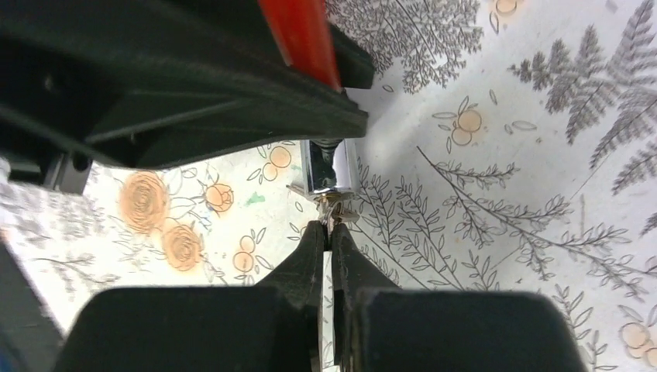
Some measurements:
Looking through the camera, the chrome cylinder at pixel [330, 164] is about 135 millimetres away.
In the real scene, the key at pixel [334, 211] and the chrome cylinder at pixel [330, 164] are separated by 23 millimetres, point to point.
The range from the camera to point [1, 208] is 252 millimetres.
